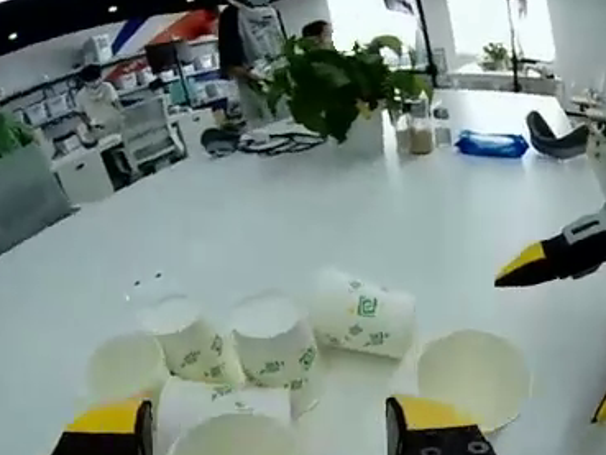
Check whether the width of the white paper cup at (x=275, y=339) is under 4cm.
Nope.
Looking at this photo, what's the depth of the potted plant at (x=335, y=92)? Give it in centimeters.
The potted plant at (x=335, y=92) sits about 67.8cm away.
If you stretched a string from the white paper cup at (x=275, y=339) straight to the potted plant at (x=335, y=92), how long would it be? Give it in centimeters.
They're about 60.6cm apart.
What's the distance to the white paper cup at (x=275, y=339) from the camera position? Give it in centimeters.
Roughly 22.2cm from the viewpoint.
